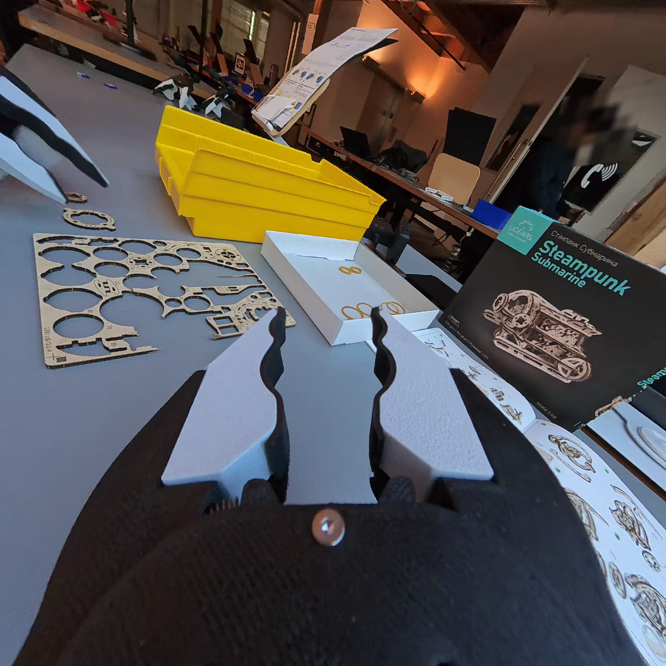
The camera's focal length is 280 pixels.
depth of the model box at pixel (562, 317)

Approx. 29.6cm

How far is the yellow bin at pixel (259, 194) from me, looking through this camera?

Approx. 34.6cm

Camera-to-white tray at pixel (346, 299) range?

Approx. 36.6cm

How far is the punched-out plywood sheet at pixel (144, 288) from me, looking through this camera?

Approx. 25.0cm

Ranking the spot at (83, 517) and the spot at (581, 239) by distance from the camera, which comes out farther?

The spot at (581, 239)

